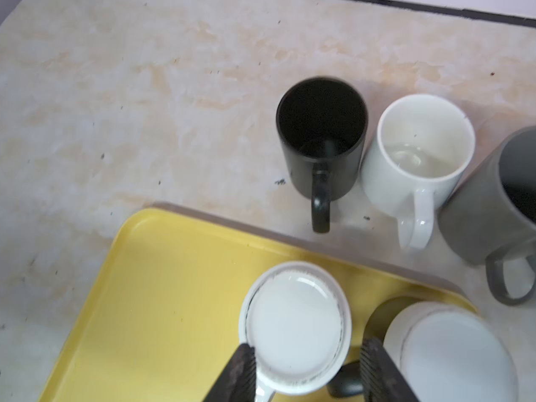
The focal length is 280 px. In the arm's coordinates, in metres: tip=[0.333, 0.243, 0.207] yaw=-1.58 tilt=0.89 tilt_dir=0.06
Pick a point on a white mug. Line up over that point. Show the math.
White mug: at (294, 325)
Spot straight below the gripper: (318, 342)
Error right in the picture: about -0.017 m
Error up in the picture: about 0.010 m
Picture right, in the arm's axes = (cos(yaw), sin(yaw)) = (cos(-1.58), sin(-1.58)) = (-0.009, -1.000)
Picture up, in the arm's axes = (-sin(yaw), cos(yaw)) = (1.000, -0.009)
Move = error right * picture right + error up * picture up = -0.017 * (-0.009, -1.000) + 0.010 * (1.000, -0.009) = (0.010, 0.017) m
Goal = tip + move = (0.333, 0.243) + (0.010, 0.017) = (0.343, 0.260) m
Distance to move = sqrt(0.010^2 + 0.017^2) = 0.01972 m
Lined up to begin with (within 0.02 m)? 0.01972 < 0.02, so yes
